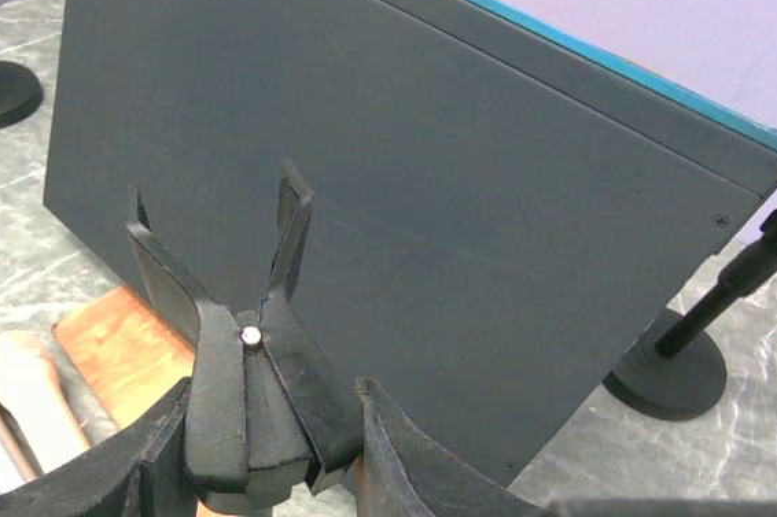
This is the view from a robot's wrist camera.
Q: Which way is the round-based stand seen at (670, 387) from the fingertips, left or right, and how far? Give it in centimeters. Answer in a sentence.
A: With respect to the gripper tips, the lateral displacement of the round-based stand seen at (670, 387) is 30.1 cm to the right.
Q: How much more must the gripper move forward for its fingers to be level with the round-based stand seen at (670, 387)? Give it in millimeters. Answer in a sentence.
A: The approach depth from the fingertips to the round-based stand seen at (670, 387) is about 183 mm.
